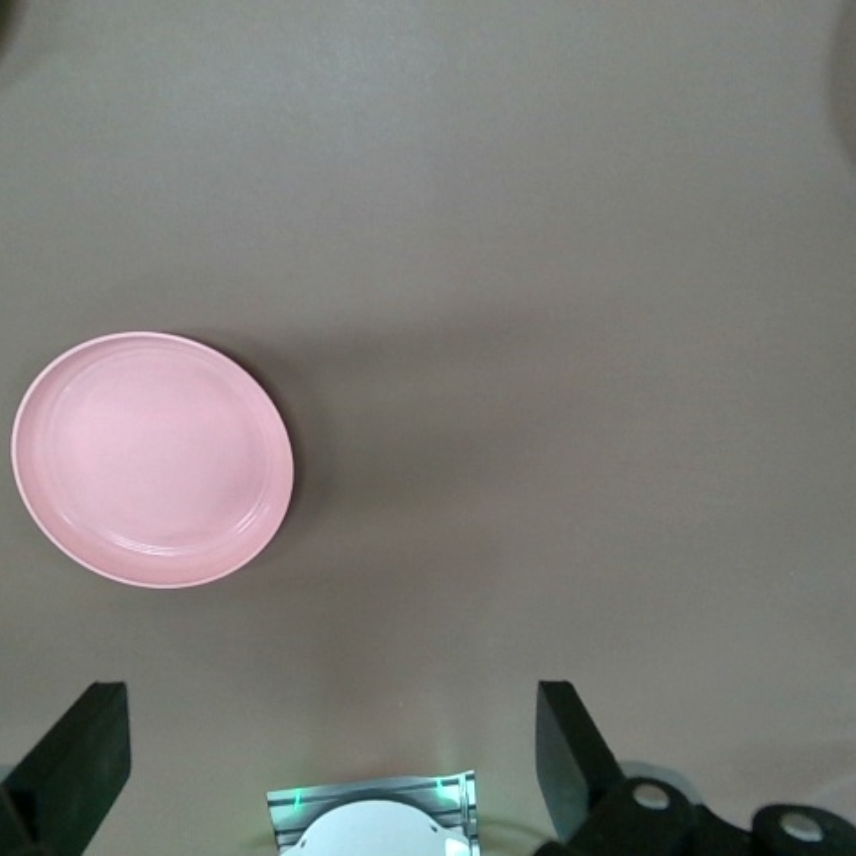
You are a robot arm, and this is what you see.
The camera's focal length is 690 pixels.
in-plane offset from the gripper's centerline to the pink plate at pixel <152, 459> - 0.158 metres left and 0.014 metres up
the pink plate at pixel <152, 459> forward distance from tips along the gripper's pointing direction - 0.351 metres
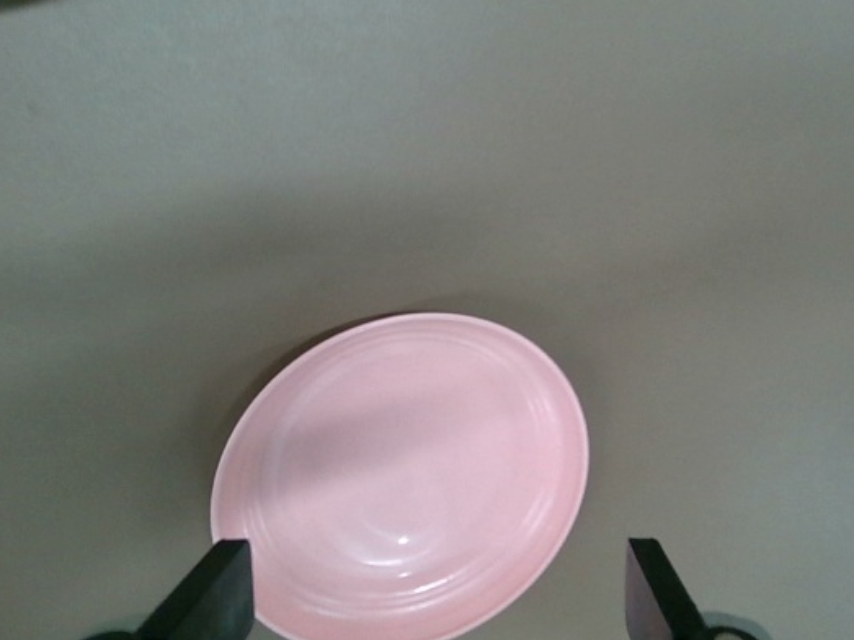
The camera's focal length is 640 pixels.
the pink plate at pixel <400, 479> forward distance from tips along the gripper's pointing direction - 0.179 metres
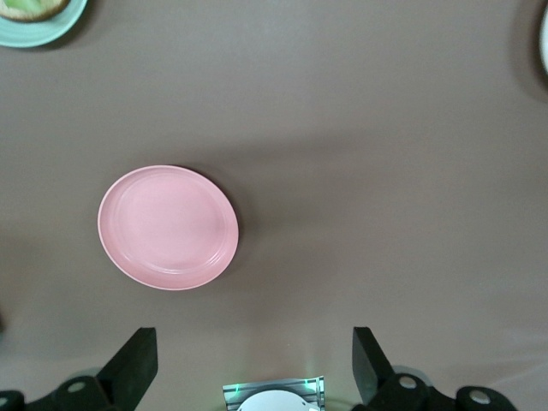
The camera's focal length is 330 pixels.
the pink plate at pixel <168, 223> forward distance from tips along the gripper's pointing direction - 0.330 metres
